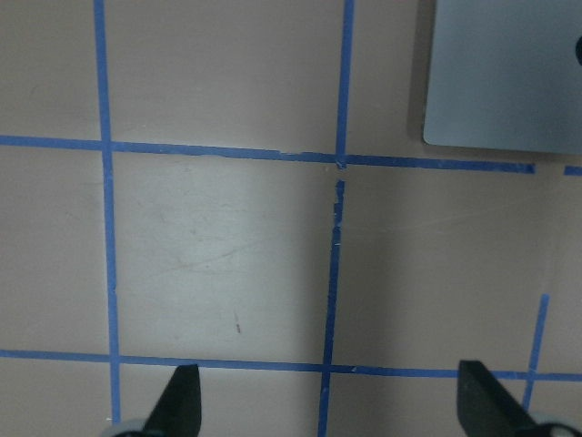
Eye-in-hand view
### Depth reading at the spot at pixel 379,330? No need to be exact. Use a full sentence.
Relative to the camera, the spot at pixel 379,330 sits at a depth of 0.48m.

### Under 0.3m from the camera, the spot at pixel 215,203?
No

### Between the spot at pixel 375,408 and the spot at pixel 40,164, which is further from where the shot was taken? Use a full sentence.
Between the spot at pixel 40,164 and the spot at pixel 375,408, the more distant from the lens is the spot at pixel 375,408.

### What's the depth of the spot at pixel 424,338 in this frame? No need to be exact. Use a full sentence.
From the lens, the spot at pixel 424,338 is about 0.48m away.

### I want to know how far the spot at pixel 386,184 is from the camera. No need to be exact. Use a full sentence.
Relative to the camera, the spot at pixel 386,184 sits at a depth of 0.45m.

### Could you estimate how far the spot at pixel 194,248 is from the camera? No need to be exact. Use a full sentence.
In camera coordinates, the spot at pixel 194,248 has a depth of 0.46m.

